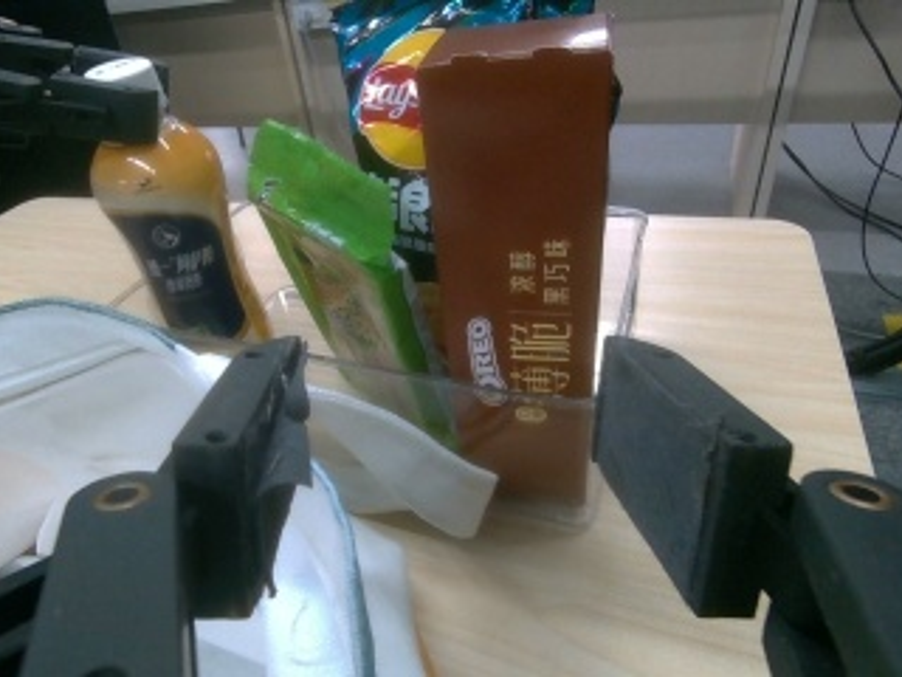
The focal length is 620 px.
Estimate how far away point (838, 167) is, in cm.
180.7
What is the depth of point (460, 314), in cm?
21.7
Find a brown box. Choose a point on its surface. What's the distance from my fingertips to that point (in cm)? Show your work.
Where the fingertips would meet: pixel (442, 375), depth ≈ 11.2 cm
Brown box: pixel (511, 80), depth ≈ 16.3 cm
Forward = object depth - fingertip depth = 16.3 - 11.2 = 5.1 cm
Right of the fingertips ≈ 2.2 cm
Down from the fingertips ≈ -7.6 cm
Straight-line distance = √(forward² + right² + down²) = √(5.1² + 2.2² + (-7.6)²) = 9.4 cm
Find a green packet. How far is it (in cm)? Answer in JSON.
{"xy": [322, 204], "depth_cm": 23.3}
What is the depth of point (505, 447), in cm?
25.0
